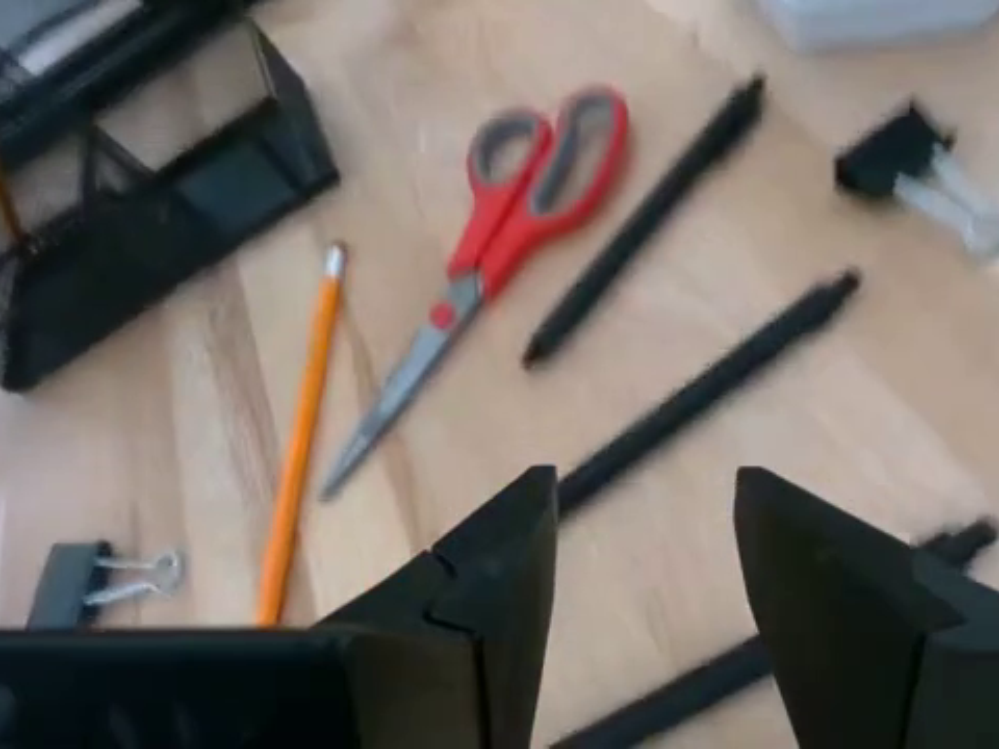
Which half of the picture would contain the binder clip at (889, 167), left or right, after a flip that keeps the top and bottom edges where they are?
left
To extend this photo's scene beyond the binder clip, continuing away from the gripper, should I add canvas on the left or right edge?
right
